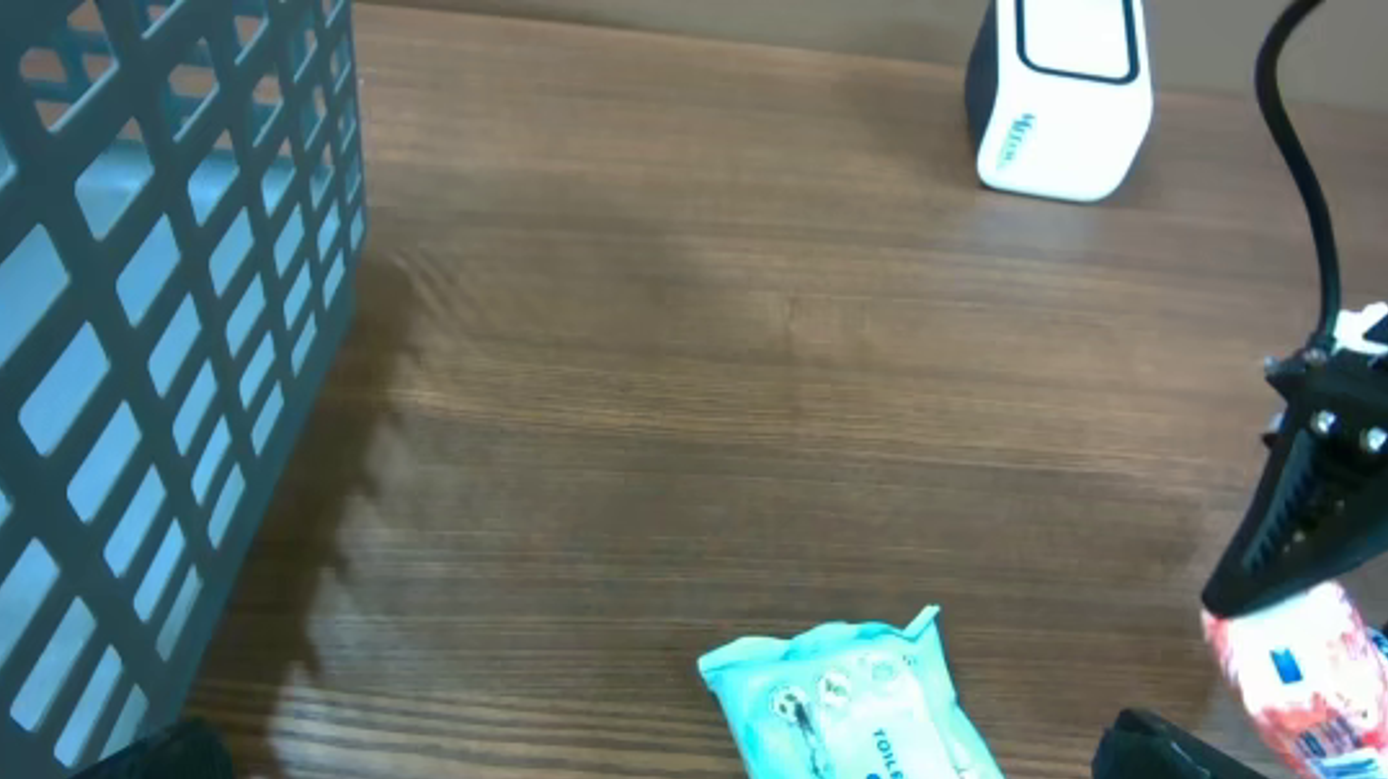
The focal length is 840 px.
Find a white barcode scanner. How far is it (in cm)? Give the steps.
Pixel: (1059, 81)
Edge pixels: (966, 100), (1151, 100)
Size in the image = 1151 − 966 = 185 px
Physical size ≈ 10.2 cm
Distance from the camera = focal length × physical size ÷ size in the image = 840 × 10.2 ÷ 185 = 46.3 cm
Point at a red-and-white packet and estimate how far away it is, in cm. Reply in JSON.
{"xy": [1327, 684], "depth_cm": 22.9}
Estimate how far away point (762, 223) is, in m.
0.46
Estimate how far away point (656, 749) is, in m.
0.27
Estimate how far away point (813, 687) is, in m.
0.26
